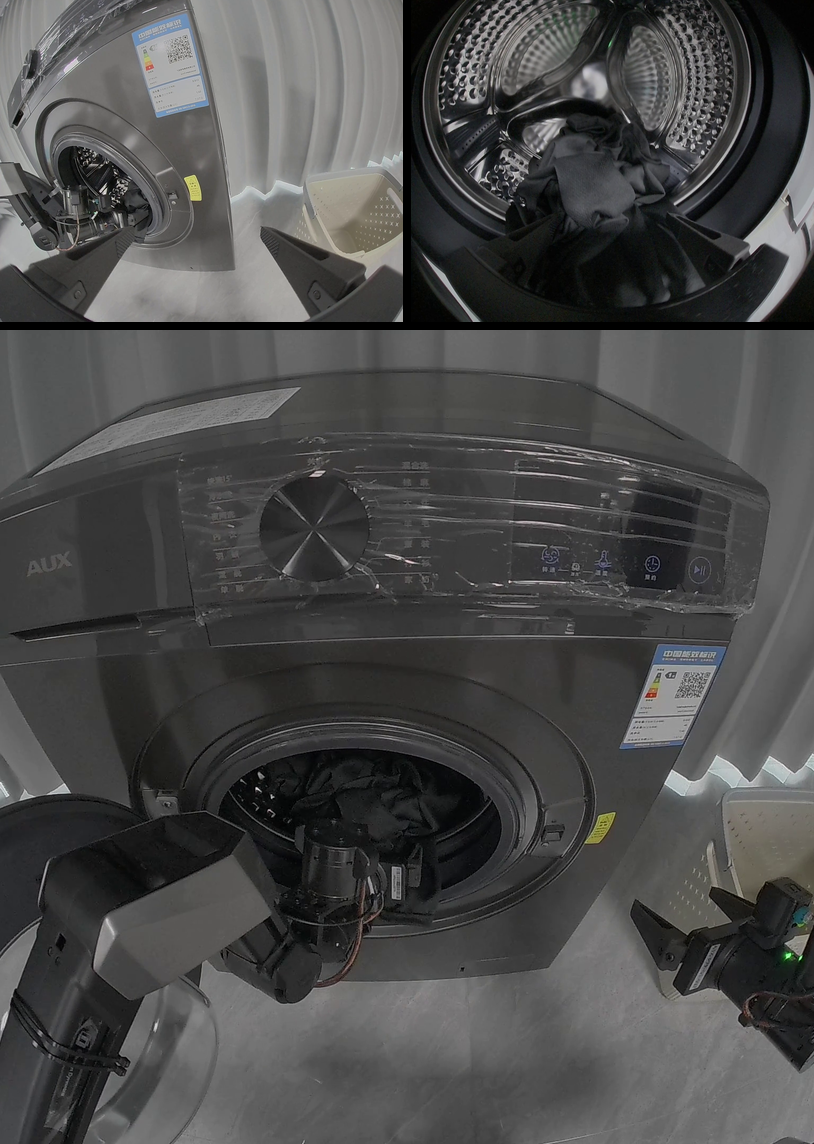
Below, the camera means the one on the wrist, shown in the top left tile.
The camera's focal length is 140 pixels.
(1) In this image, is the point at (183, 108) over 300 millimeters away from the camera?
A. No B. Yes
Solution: A. No
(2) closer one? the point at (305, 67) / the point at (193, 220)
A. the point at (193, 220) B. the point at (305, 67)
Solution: A. the point at (193, 220)
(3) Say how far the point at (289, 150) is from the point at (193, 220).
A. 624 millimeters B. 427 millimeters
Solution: A. 624 millimeters
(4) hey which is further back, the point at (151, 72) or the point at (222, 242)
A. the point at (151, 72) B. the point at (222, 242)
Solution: B. the point at (222, 242)
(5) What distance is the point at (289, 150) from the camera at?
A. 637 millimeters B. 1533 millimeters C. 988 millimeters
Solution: A. 637 millimeters
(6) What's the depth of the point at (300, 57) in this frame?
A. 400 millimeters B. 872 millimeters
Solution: A. 400 millimeters
